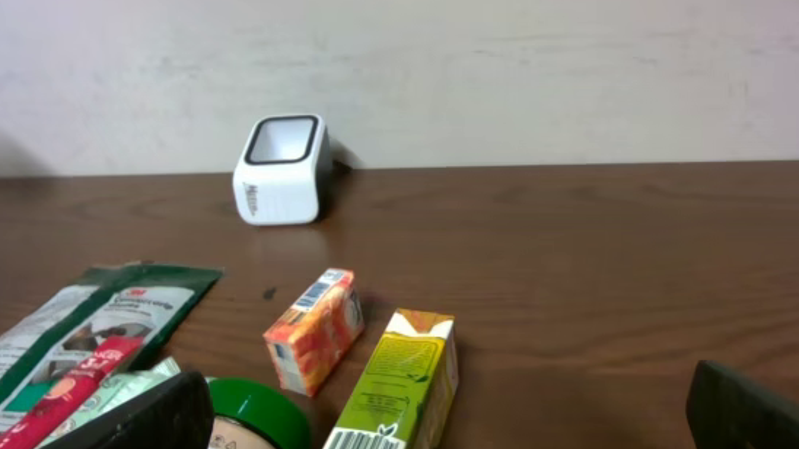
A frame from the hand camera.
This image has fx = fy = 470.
Is the separation between the green packet near (130,301) and the tool tip below 900 mm? yes
